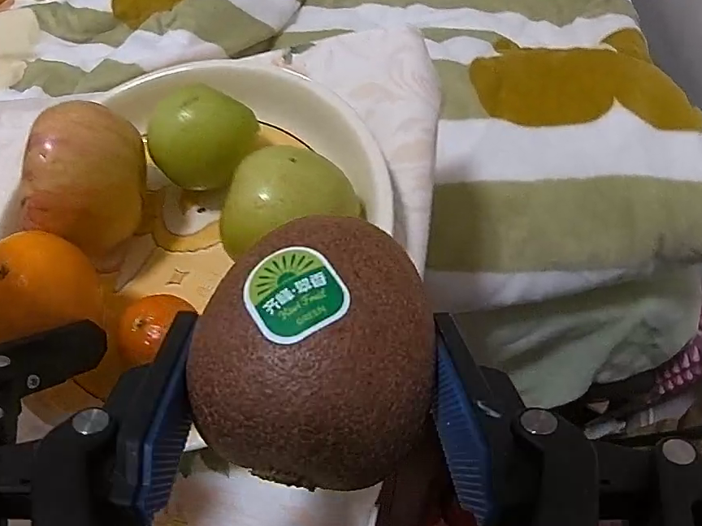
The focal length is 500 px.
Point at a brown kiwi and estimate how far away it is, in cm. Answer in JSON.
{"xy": [330, 405], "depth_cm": 8.2}
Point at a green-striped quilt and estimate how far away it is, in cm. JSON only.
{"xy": [578, 170], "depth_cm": 35.1}
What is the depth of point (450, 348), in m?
0.097
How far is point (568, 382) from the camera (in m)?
0.479
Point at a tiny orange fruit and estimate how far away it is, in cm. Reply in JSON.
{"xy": [145, 325], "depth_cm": 17.4}
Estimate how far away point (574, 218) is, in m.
0.349
